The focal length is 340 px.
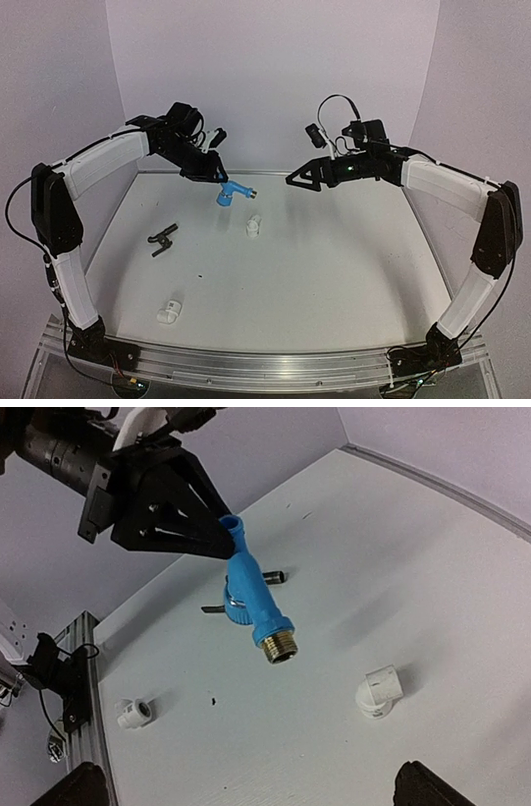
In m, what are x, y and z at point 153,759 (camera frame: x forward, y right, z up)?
(0.434, -0.160, -0.219)

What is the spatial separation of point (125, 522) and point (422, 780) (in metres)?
0.224

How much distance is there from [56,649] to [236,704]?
14.62 inches

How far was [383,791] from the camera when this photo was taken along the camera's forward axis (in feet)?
0.962

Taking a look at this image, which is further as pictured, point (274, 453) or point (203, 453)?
point (274, 453)

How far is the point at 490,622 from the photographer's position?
343 millimetres

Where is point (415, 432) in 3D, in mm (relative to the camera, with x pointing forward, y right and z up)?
(518, 272, 314)

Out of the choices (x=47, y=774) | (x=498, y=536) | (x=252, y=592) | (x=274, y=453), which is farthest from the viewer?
(x=274, y=453)

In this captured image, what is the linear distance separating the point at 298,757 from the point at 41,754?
21.04 inches

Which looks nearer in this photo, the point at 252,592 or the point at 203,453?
the point at 252,592

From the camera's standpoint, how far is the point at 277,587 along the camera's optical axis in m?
0.533

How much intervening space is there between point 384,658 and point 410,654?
0.033 meters

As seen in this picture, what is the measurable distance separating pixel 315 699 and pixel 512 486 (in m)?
0.425

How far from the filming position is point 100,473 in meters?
0.180

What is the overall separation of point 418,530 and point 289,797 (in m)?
0.414

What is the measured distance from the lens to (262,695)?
1.399 ft

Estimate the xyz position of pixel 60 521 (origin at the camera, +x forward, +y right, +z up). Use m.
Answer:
(0.574, -0.406, 0.171)

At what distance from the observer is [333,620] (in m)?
0.448

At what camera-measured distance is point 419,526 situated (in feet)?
1.575

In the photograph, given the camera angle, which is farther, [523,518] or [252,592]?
[523,518]

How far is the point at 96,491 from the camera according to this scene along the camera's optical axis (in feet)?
0.613

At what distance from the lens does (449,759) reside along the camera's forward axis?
0.281 metres

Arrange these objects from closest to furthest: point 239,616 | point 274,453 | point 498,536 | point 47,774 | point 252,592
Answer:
point 252,592, point 239,616, point 498,536, point 47,774, point 274,453
